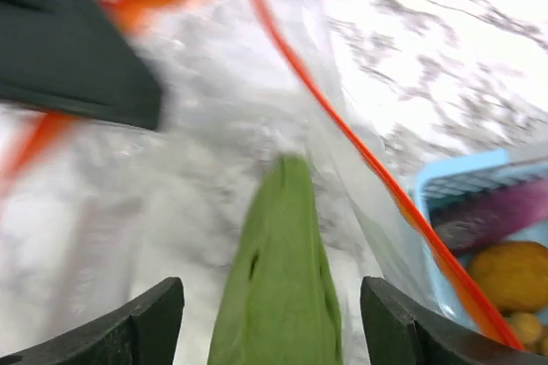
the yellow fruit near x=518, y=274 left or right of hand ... Right.
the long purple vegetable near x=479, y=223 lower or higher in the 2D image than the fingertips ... Higher.
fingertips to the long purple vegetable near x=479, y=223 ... 20 cm.
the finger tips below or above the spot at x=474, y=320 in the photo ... Above.
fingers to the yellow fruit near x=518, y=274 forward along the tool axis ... 7 cm.
